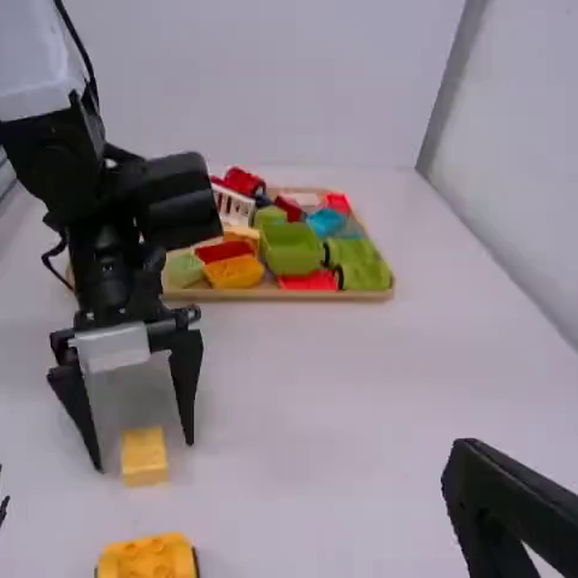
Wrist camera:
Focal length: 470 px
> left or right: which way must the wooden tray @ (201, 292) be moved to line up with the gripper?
Right
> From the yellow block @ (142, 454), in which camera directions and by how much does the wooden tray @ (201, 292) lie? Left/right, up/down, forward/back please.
Right by 36 mm / up by 119 mm / forward by 169 mm
